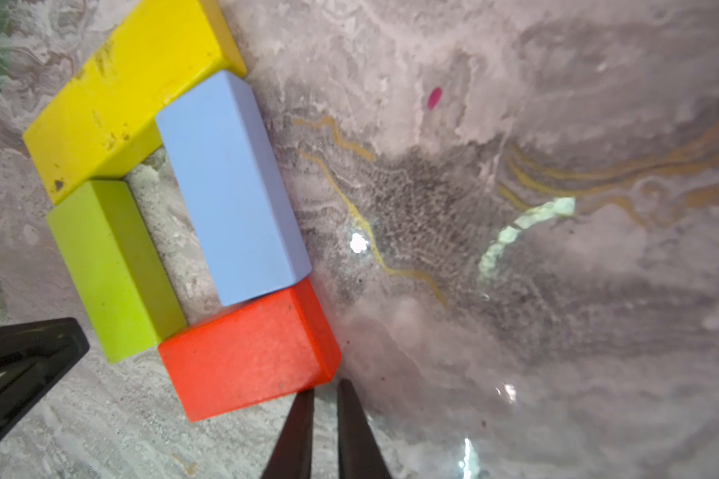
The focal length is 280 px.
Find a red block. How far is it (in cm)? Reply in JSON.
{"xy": [260, 353], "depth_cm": 8.7}
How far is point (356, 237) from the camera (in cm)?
8.9
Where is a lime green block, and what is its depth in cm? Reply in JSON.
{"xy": [100, 234], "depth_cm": 10.1}
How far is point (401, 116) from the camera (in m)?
0.080
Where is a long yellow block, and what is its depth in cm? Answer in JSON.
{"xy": [92, 135], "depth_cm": 9.6}
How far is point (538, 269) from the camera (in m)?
0.075
